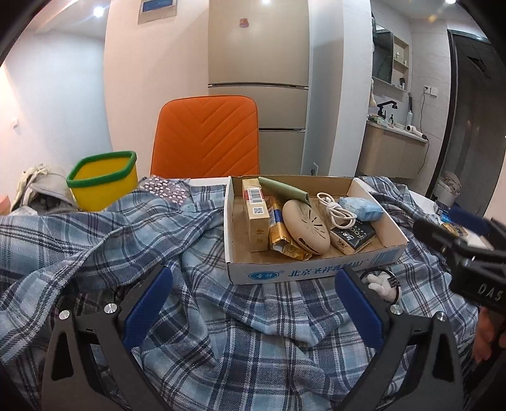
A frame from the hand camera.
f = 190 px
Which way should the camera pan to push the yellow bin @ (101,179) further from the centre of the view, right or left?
right
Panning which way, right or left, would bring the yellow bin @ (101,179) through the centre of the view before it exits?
left
